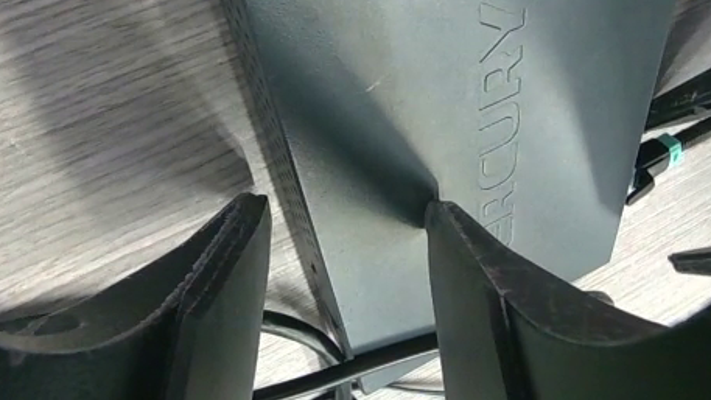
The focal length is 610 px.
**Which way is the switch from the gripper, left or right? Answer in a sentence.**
Horizontally, the switch is offset from the gripper to the right.

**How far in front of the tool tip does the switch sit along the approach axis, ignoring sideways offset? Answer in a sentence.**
The approach depth from the fingertips to the switch is about 1.2cm.

